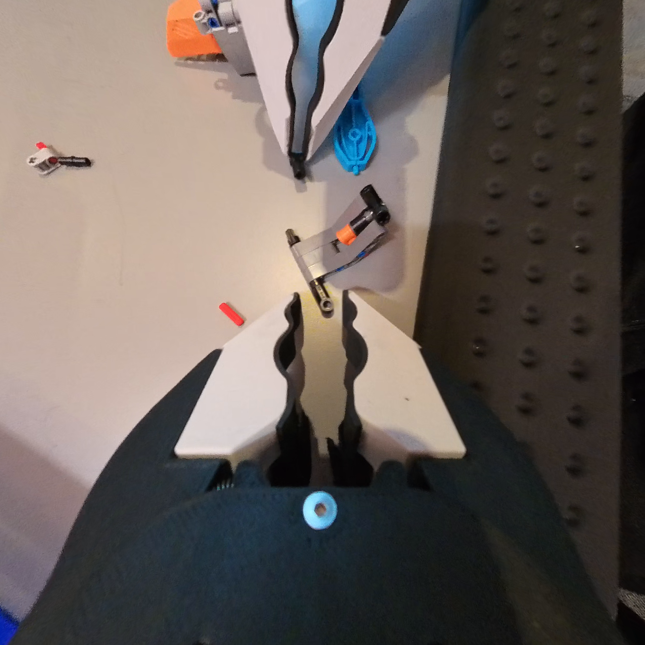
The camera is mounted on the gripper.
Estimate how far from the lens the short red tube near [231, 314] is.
15.0 cm

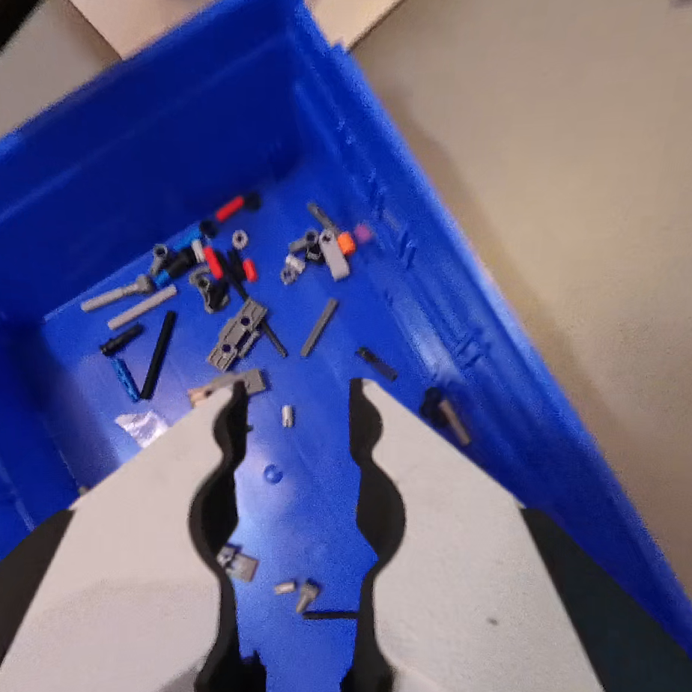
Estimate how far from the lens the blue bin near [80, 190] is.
25.5 cm

